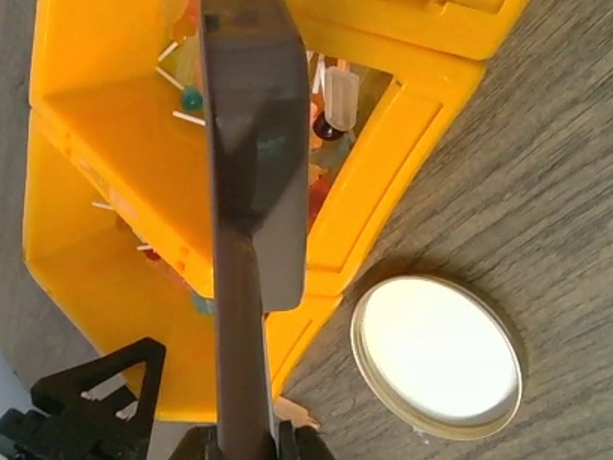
pixel (163, 14) depth ... 30 centimeters
measured distance pixel (436, 197) to pixel (113, 115) ... 17 centimeters
pixel (406, 148) distance from viewpoint ... 22 centimeters
depth separation pixel (280, 142) to pixel (113, 115) ... 17 centimeters
